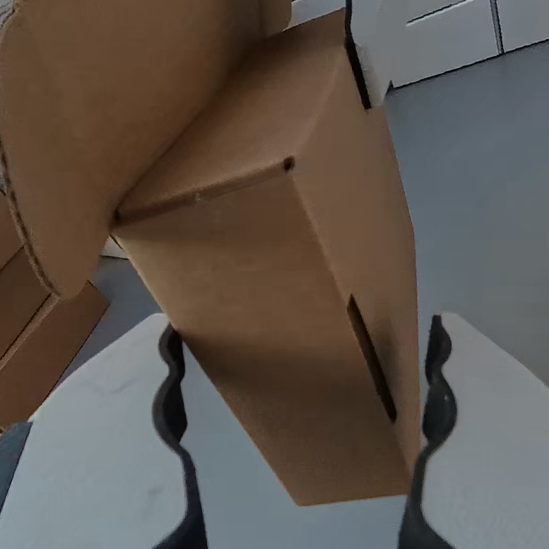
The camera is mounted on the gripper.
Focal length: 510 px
Quick one: depth of the point at 308,114?
[a] 270 mm [b] 113 mm [c] 73 mm [d] 175 mm
-> b
I'd like the distance from the camera to the point at 60,22.
[a] 99 mm [b] 49 mm
-> a
Determine whether the point at 53,69 is located at a distance greater than 200 mm from the camera.
[a] Yes [b] No
-> b
What's the camera depth reading for the point at 402,444?
[a] 74 mm [b] 43 mm [c] 224 mm [d] 129 mm
-> d
